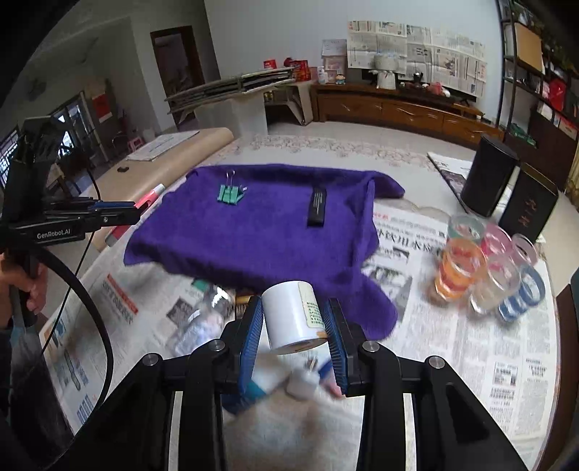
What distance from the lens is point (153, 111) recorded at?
98.90 inches

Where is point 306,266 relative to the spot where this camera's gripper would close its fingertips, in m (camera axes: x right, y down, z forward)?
(0.012, -0.016, 0.115)

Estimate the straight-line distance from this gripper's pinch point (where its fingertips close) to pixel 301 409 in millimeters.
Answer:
99

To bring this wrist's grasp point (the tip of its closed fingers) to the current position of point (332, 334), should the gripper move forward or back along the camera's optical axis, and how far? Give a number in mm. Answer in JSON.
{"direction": "back", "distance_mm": 41}

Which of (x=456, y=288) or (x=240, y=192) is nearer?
(x=456, y=288)

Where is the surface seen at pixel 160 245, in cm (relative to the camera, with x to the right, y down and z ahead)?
(-17.4, -0.3, 25.4)

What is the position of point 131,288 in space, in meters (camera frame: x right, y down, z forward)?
(-0.237, 0.059, 0.257)

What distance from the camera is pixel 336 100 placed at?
5.548 ft

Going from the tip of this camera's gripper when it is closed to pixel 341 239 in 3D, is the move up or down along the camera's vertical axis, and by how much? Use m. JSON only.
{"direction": "up", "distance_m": 0.046}

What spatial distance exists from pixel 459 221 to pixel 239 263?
246 mm

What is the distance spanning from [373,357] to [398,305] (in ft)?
0.506

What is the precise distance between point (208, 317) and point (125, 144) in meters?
4.633

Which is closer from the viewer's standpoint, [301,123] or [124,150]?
[301,123]

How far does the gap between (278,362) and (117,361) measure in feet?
0.677

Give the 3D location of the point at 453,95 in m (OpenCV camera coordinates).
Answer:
(1.366, -1.301, 1.203)

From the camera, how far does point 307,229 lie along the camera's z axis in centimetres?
28.2

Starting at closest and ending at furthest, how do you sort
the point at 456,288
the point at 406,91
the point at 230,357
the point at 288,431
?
the point at 230,357 → the point at 288,431 → the point at 456,288 → the point at 406,91

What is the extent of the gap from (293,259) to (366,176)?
15.6cm

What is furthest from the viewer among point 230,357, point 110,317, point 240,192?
point 240,192

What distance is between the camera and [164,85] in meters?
2.557

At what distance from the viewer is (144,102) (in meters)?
2.409

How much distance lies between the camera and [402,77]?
53.30 inches

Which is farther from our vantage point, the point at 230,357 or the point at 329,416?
the point at 329,416

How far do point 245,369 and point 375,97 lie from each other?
6.948 feet

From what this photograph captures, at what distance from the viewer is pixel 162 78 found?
245.2cm

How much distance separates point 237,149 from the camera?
0.541m

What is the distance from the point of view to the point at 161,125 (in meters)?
2.752
